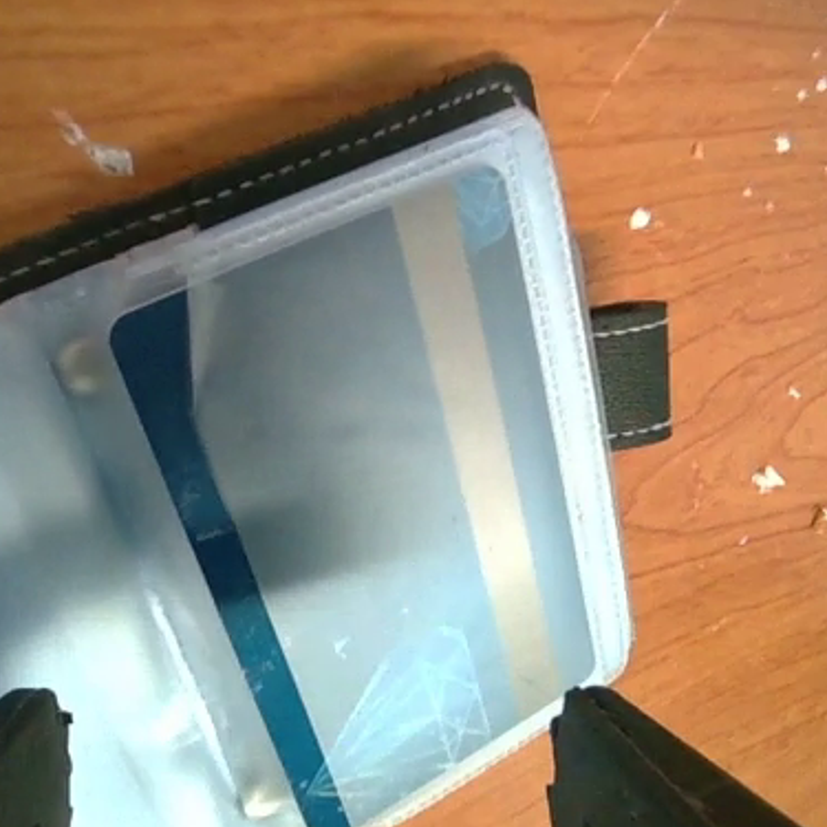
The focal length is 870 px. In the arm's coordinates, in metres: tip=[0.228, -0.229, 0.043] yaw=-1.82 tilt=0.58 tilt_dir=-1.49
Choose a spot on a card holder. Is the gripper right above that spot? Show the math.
Card holder: pixel (230, 466)
Where the gripper would land: (227, 664)
Offset right in the picture ≈ 0.000 m
Offset up in the picture ≈ 0.027 m
Picture right, in the arm's axes = (cos(yaw), sin(yaw)) = (cos(-1.82), sin(-1.82)) = (-0.247, -0.969)
Picture up, in the arm's axes = (-sin(yaw), cos(yaw)) = (0.969, -0.247)
Move = offset right * picture right + offset up * picture up = 0.000 * (-0.247, -0.969) + 0.027 * (0.969, -0.247) = (0.026, -0.007) m
Goal = tip + move = (0.228, -0.229) + (0.026, -0.007) = (0.254, -0.236) m
Distance to move = sqrt(0.026^2 + (-0.007)^2) = 0.027 m
Lined up (within 0.02 m)? 0.027 >= 0.02, so no
